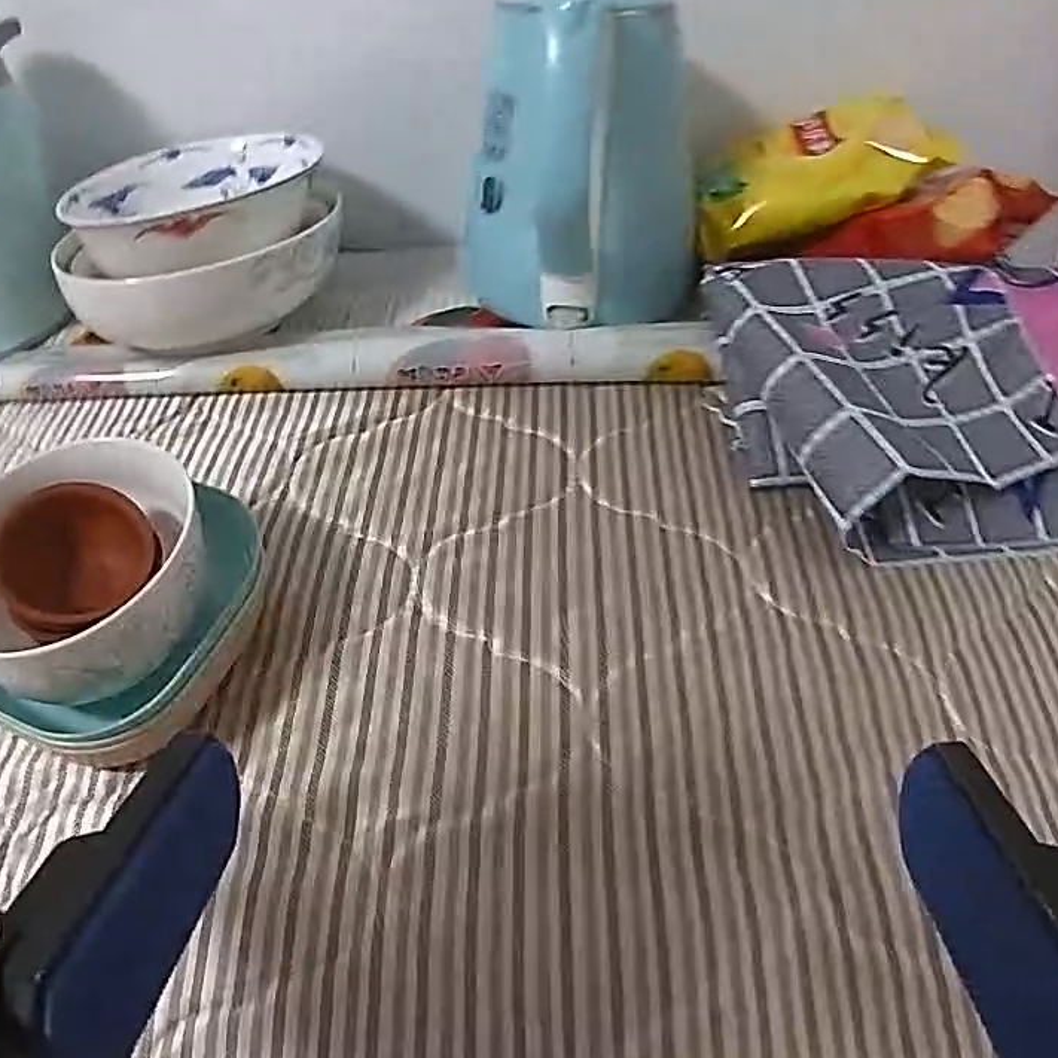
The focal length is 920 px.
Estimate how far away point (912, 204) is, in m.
0.521
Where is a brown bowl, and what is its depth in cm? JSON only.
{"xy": [76, 551], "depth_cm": 34.4}
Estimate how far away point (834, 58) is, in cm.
59.0
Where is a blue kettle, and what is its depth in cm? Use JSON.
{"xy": [581, 182], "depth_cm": 43.4}
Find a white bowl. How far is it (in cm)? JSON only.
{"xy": [143, 631], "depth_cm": 30.6}
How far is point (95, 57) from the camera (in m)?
0.554
